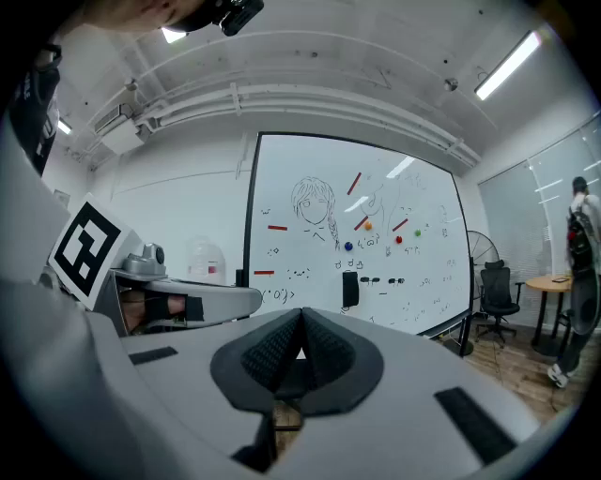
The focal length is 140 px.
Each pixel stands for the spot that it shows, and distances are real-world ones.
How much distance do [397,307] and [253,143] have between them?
192.3 cm

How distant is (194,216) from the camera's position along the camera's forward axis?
124.1 cm

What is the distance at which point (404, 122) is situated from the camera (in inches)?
47.96

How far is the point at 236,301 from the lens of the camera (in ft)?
0.386

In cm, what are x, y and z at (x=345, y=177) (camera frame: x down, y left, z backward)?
(-24.4, -16.9, -52.5)

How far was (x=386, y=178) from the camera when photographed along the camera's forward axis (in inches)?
21.61

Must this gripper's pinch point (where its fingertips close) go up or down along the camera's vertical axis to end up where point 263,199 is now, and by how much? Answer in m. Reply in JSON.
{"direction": "up", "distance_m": 0.193}

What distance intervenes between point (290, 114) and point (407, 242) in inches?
70.25

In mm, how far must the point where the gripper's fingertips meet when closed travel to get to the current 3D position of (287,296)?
354

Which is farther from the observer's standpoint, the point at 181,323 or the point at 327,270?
the point at 327,270

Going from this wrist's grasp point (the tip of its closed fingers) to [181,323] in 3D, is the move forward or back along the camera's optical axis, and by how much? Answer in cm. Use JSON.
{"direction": "back", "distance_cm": 2.5}

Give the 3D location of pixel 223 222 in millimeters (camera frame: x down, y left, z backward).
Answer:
(-157, 755, -1254)

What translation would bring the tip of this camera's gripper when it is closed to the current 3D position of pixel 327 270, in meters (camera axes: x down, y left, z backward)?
(0.052, -0.088, -0.352)

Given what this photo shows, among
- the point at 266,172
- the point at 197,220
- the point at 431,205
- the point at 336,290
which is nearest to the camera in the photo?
the point at 336,290

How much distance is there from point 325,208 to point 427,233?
1.652 ft

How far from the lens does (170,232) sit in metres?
1.187

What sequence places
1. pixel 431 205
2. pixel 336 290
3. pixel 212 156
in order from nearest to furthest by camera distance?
1. pixel 336 290
2. pixel 431 205
3. pixel 212 156

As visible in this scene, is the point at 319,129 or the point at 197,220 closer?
the point at 197,220

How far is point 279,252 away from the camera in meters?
0.453

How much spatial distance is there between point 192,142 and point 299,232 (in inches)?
84.56

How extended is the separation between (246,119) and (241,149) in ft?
1.644

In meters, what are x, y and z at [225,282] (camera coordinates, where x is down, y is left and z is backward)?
(0.388, 0.680, -1.137)

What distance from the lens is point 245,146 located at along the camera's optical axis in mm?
1411

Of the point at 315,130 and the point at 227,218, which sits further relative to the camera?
the point at 315,130

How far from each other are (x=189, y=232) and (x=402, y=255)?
1698 millimetres

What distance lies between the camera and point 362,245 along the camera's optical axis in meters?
0.486

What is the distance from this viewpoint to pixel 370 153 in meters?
0.565
